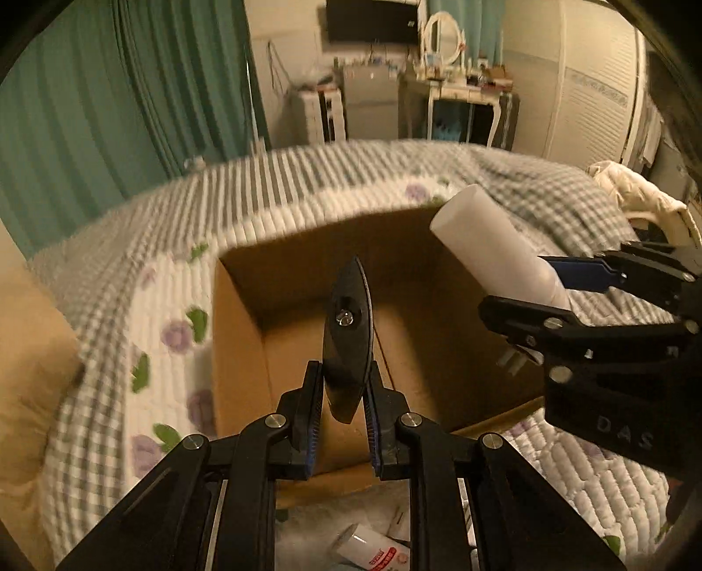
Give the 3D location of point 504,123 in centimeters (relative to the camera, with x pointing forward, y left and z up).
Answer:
(164.0, -142.4, 154.1)

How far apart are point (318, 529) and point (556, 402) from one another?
0.220 m

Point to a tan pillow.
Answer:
(31, 360)

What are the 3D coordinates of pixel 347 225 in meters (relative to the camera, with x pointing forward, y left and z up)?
(0.212, -0.005, 0.061)

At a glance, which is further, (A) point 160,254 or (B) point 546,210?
(A) point 160,254

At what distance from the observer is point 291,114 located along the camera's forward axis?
1.645m

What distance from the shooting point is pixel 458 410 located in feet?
0.734

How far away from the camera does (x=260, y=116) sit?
1.646 metres

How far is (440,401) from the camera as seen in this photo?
0.231 metres

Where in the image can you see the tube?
[492,246]

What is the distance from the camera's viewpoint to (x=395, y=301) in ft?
0.942

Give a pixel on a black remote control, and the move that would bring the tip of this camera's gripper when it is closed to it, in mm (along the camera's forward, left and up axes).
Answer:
(347, 334), offset (-48, -2, 24)

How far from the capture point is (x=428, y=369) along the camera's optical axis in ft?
0.813

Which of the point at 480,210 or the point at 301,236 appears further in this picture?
the point at 301,236

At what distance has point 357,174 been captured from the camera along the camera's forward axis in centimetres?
42.0

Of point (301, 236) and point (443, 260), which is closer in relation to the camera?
point (301, 236)

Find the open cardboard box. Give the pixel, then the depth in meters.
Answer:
(246,352), 0.215 meters

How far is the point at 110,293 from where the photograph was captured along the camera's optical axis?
266 mm

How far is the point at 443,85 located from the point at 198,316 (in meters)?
2.066

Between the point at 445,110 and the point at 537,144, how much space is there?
85.7 cm

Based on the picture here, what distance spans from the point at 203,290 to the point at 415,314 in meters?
0.253
